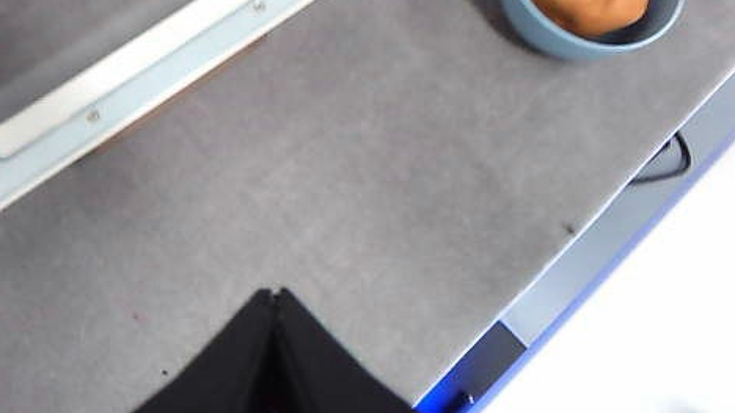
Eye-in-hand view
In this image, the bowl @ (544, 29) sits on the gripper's right.
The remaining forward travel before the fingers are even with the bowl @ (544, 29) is 34.8cm.
